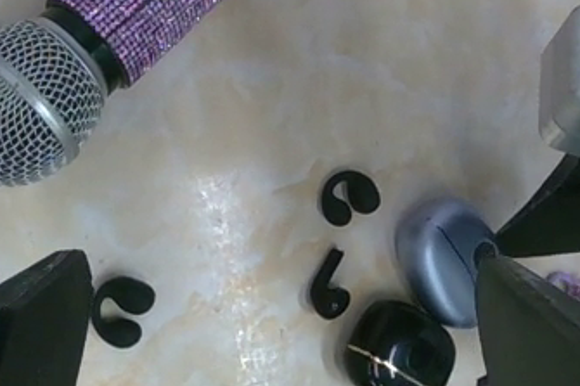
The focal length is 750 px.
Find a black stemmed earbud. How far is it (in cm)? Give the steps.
Position in the image: (128, 291)
Edges: (106, 342), (132, 278)
Size in pixels = √((132 − 106)² + (342 − 278)²) = 69 px
Real size ≈ 2.7 cm
Distance from the camera = focal length × real size ÷ size in pixels = 750 × 2.7 ÷ 69 = 29.3 cm
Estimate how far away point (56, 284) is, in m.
0.127
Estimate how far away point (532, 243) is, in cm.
35.6
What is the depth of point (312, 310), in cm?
33.4
